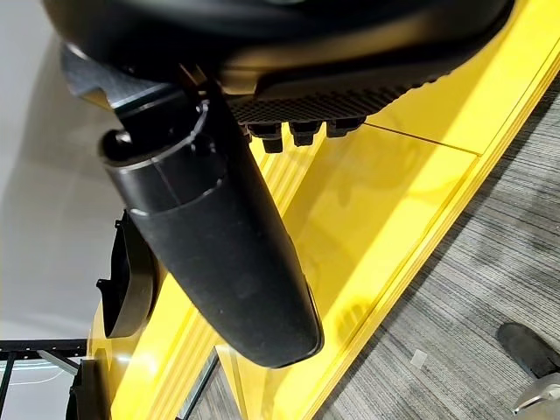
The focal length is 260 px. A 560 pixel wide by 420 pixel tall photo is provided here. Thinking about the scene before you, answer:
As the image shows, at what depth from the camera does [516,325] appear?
0.52 m

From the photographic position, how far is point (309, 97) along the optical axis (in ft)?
0.23

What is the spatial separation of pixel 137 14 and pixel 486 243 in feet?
2.40

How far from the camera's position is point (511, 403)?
0.50 m

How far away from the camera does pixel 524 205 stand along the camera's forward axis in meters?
0.55

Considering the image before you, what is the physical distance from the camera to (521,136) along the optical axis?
22.87 inches

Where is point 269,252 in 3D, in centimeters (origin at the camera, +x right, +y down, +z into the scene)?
(-0.3, 1.0, 7.5)

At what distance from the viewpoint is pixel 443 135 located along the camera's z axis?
522 mm

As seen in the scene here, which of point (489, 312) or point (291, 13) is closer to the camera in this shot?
point (291, 13)

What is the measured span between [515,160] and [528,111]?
159 mm

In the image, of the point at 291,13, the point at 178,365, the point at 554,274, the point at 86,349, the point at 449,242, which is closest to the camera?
the point at 291,13

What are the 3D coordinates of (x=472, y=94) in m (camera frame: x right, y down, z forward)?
(0.364, -0.226, 0.497)

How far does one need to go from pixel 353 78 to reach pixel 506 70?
23.63 inches

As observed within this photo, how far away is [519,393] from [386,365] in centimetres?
26.9

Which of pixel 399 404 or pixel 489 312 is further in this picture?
pixel 399 404

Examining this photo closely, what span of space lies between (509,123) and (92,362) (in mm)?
967

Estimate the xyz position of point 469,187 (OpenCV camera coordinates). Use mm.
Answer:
(348, -51, 484)

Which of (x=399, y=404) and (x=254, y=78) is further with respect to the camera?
(x=399, y=404)

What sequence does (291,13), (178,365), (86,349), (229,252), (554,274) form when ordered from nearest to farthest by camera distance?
(291,13), (229,252), (178,365), (554,274), (86,349)

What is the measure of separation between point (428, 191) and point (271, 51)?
0.56 meters

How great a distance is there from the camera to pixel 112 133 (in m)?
0.06

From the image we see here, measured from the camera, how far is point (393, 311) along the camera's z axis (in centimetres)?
70.5

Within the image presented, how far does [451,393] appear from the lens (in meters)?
0.58
